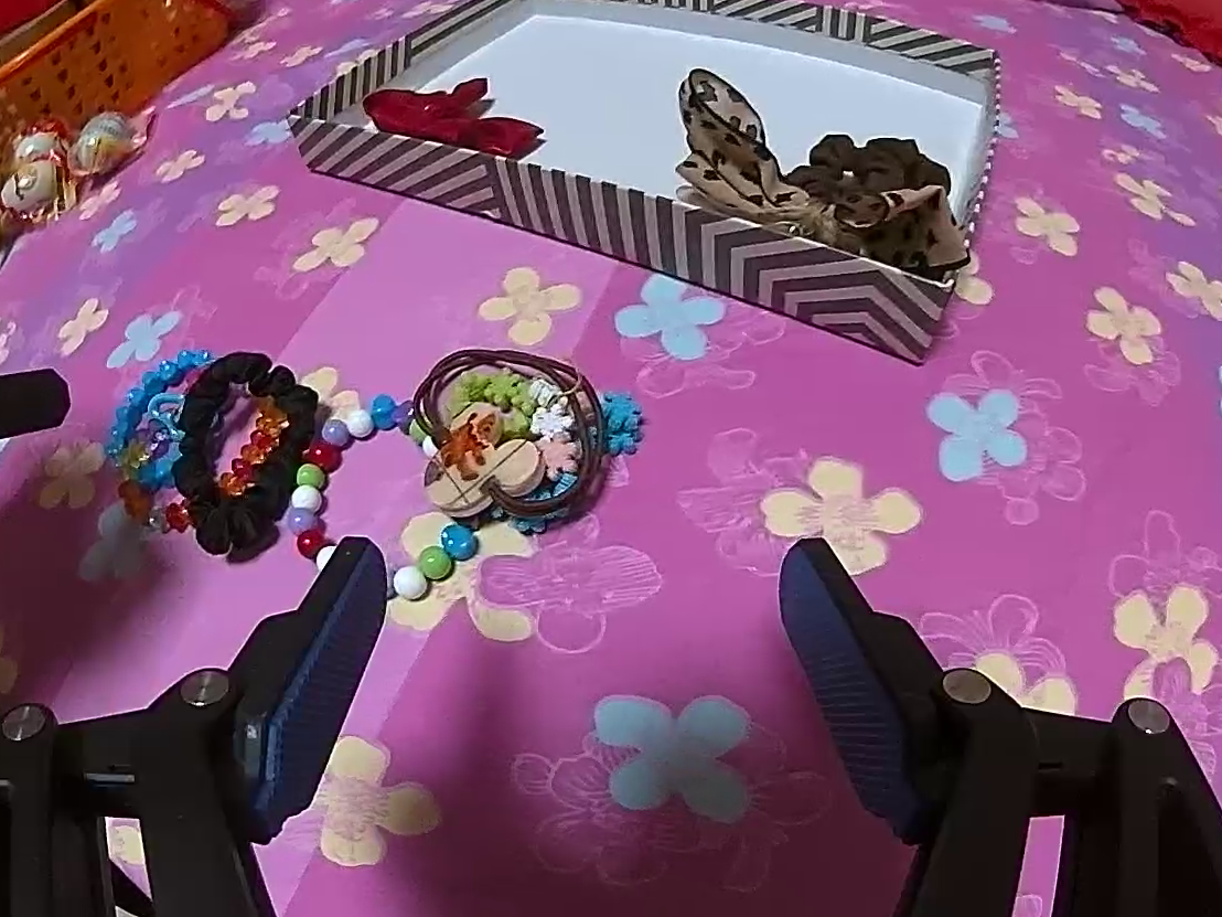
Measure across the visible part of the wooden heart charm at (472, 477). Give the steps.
Real span ≈ 2.6 cm
Endpoints: (443, 510), (505, 442)
Apparent span = sqrt((505 - 443)^2 + (510 - 442)^2) = 92 px
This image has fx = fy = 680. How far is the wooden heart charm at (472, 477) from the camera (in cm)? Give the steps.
Depth = focal length * real span / apparent span = 680 * 2.6 / 92 = 19.2 cm
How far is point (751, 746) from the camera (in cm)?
14.4
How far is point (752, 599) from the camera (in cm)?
17.0
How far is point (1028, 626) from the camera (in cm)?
14.8
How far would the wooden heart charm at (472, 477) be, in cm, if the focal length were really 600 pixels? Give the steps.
Depth = focal length * real span / apparent span = 600 * 2.6 / 92 = 17.0 cm
